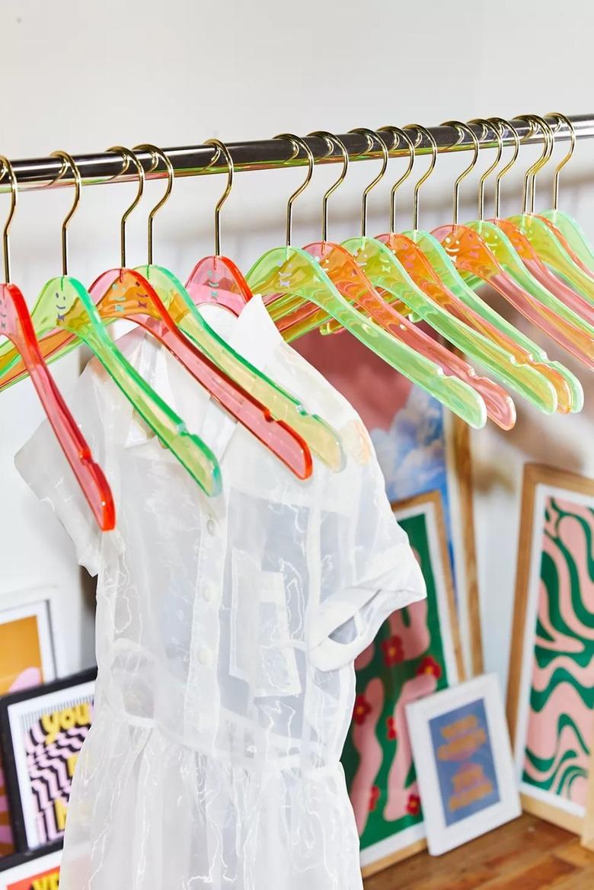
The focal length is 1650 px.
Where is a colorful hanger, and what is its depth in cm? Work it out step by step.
Pixel: (224, 351)
Edge pixels: (136, 146), (333, 469)
Apparent span = sqrt((333 - 136)^2 + (469 - 146)^2) = 378 px
Physical span ≈ 30.2 cm
Distance from the camera = focal length * physical span / apparent span = 1650 * 30.2 / 378 = 131.8 cm
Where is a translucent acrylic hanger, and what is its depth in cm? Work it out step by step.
Pixel: (232, 299)
Edge pixels: (163, 155), (336, 470)
Apparent span = sqrt((336 - 163)^2 + (470 - 155)^2) = 359 px
Physical span ≈ 29.2 cm
Distance from the camera = focal length * physical span / apparent span = 1650 * 29.2 / 359 = 134.2 cm
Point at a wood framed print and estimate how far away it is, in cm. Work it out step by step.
Pixel: (393, 686)
Edge pixels: (369, 873), (435, 491)
Apparent span = sqrt((435 - 369)^2 + (873 - 491)^2) = 388 px
Physical span ≈ 50.9 cm
Distance from the camera = focal length * physical span / apparent span = 1650 * 50.9 / 388 = 216.5 cm
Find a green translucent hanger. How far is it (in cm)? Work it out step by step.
Pixel: (94, 333)
Edge pixels: (56, 152), (208, 493)
Apparent span = sqrt((208 - 56)^2 + (493 - 152)^2) = 373 px
Physical span ≈ 29.6 cm
Distance from the camera = focal length * physical span / apparent span = 1650 * 29.6 / 373 = 130.9 cm
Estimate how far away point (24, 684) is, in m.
1.769
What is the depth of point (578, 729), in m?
2.190
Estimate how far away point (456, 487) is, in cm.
224.3
